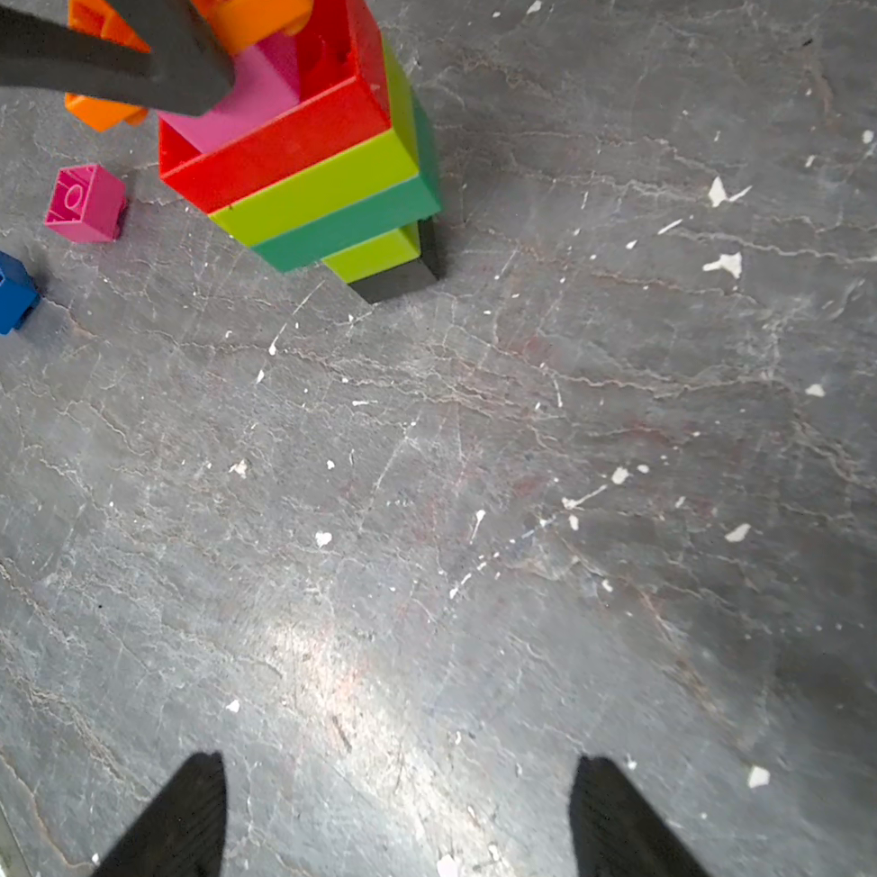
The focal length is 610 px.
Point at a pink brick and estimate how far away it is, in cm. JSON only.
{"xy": [266, 68], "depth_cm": 14.3}
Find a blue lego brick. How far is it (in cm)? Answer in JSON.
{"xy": [2, 293], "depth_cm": 33.6}
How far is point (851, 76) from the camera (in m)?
0.19
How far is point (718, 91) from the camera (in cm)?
21.0
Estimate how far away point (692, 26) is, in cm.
21.9
